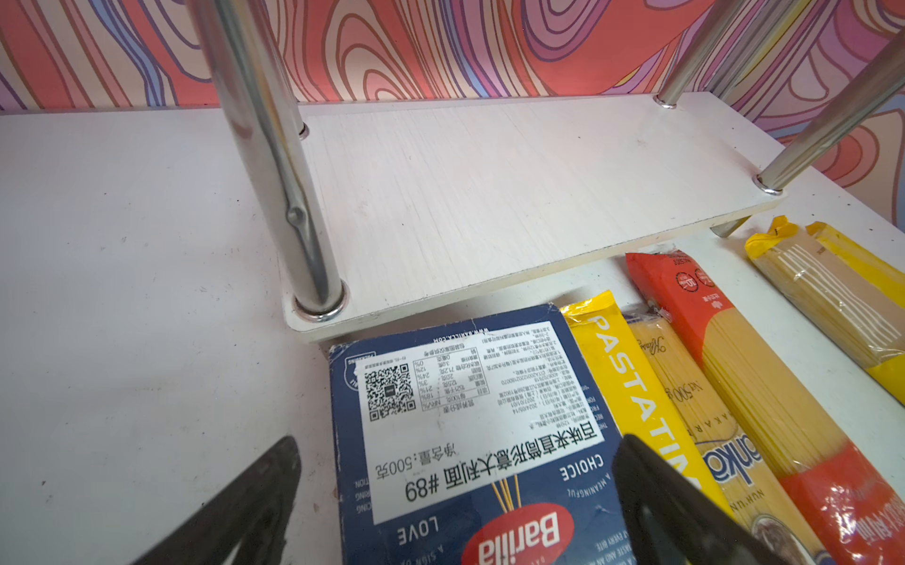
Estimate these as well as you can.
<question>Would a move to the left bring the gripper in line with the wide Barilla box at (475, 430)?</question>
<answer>No</answer>
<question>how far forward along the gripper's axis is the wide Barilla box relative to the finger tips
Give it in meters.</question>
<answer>0.042 meters</answer>
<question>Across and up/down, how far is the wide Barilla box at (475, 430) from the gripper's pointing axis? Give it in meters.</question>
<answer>Right by 0.010 meters, down by 0.042 meters</answer>
